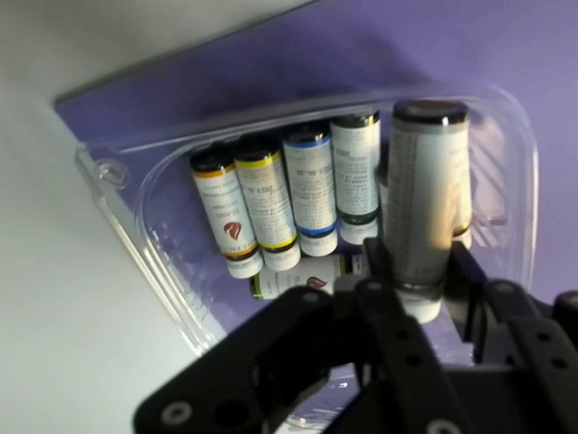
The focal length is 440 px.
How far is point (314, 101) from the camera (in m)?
0.225
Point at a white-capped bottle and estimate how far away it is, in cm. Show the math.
Position in the image: (421, 199)
Endpoints: (388, 207), (456, 212)
Apparent span = sqrt((456 - 388)**2 + (212 - 207)**2) = 68 px
Real span ~ 2.4 cm
Distance = focal length * real span / apparent span = 440 * 2.4 / 68 = 15.5 cm
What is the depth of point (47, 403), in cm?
40.7
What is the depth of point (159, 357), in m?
0.361
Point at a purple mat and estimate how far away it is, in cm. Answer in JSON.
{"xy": [562, 156], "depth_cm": 24.0}
